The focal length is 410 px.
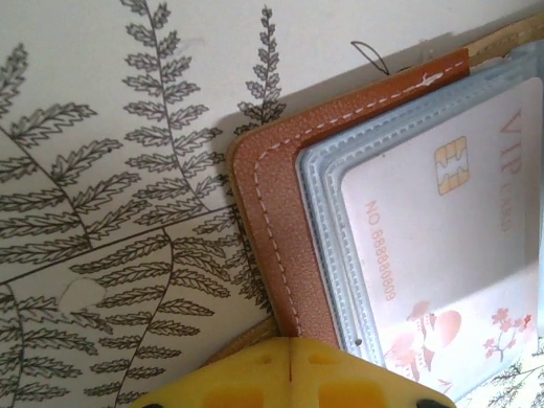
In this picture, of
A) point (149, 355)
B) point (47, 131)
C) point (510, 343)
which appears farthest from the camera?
point (510, 343)

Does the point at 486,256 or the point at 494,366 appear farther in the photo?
the point at 494,366

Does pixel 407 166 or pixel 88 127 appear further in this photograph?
pixel 407 166

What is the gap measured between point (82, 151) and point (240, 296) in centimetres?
4.2

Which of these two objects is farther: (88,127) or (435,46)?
(435,46)

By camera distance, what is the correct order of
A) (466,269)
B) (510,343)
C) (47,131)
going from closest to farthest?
(47,131) → (466,269) → (510,343)

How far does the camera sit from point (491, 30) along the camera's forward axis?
9.4 cm

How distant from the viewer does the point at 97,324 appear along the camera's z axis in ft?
0.239

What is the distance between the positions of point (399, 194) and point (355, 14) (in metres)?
0.036

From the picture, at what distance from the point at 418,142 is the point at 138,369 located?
0.235 ft

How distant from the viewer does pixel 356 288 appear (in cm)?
8.7

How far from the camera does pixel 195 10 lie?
0.209 feet

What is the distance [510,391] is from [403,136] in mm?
146

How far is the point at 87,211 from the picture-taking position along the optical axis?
0.216 feet

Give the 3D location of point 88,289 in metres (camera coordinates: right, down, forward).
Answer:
(-0.031, 0.015, 0.070)

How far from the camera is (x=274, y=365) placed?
2.98 inches

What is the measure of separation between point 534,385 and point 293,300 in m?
0.157

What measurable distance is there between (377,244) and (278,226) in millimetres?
23

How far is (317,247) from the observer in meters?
0.082

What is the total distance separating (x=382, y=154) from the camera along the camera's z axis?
7.9cm

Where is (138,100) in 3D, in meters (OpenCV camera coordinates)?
(-0.021, -0.016, 0.064)

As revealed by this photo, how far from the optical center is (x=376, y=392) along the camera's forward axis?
0.224 ft

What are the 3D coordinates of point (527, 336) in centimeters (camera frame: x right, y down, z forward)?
(8.3, 4.3, 12.9)
